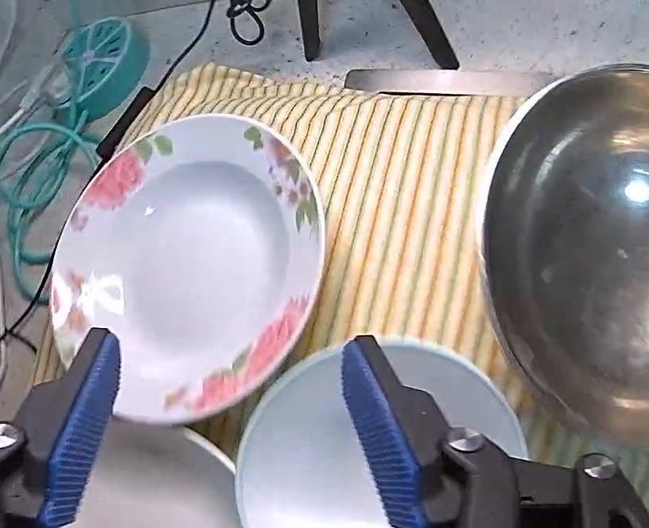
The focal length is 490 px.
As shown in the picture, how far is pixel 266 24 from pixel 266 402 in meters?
0.315

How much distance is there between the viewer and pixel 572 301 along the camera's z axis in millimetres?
174

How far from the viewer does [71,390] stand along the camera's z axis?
0.280 feet

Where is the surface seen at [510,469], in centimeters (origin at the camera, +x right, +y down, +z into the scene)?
(3.4, 3.6, 7.8)

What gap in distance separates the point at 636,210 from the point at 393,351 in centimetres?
12.2

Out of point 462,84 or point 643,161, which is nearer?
point 643,161

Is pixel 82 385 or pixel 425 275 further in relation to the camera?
pixel 425 275

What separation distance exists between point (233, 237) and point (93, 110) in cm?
22.0

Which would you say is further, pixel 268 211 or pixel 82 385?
pixel 268 211

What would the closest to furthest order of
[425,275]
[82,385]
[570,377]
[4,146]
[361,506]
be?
[82,385] < [570,377] < [361,506] < [425,275] < [4,146]

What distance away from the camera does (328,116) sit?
28.8 centimetres

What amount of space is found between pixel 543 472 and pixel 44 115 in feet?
1.431

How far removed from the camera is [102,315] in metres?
0.267

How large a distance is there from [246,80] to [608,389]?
29.4 centimetres

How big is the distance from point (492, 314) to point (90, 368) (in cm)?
12.6

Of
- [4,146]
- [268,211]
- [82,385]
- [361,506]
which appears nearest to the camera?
[82,385]

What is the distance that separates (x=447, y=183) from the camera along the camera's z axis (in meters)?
0.251

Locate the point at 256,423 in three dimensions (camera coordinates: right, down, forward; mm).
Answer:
(-24, 61, 180)

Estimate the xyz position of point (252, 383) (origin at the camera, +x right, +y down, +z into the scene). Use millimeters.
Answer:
(-32, 56, 224)

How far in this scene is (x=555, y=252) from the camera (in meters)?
0.175

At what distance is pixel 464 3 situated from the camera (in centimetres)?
31.9

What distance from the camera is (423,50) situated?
318mm

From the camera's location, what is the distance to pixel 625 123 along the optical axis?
6.57 inches
